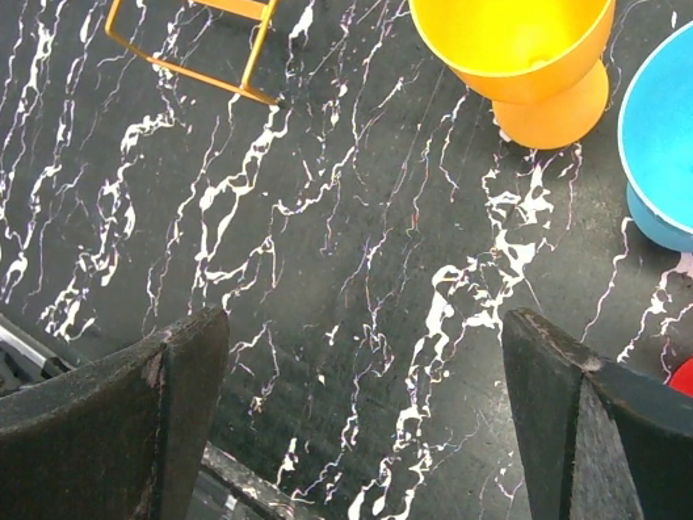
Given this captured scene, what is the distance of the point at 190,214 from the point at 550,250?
11.73 inches

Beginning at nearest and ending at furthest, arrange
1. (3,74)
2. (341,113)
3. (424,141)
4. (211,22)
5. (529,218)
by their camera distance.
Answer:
(529,218) → (424,141) → (341,113) → (211,22) → (3,74)

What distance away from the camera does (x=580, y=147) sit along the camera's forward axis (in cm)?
35.5

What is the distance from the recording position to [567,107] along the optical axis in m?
0.33

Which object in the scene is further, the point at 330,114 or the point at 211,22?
the point at 211,22

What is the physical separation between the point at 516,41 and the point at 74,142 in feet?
1.43

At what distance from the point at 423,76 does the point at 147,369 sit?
0.35m

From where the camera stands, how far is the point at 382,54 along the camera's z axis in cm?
41.9

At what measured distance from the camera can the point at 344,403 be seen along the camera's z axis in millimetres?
426

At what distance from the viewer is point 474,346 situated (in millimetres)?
384

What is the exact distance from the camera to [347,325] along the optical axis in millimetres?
427

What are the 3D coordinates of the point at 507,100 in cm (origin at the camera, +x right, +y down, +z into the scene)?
(7.5, -7.4, 25.8)

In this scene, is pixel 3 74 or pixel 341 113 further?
pixel 3 74

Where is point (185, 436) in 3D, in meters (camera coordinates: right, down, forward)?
(-0.033, 0.037, 0.122)

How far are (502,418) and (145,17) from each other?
1.501 ft

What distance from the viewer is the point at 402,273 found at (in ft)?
1.34

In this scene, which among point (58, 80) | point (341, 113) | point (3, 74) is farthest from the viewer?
point (3, 74)

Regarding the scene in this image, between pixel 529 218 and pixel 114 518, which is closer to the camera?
pixel 114 518

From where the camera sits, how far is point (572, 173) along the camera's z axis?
35.7 centimetres

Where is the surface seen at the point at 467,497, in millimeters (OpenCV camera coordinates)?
(83, 161, 383)

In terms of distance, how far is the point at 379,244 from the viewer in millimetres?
417

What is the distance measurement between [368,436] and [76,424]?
356mm

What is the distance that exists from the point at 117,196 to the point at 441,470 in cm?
37.0
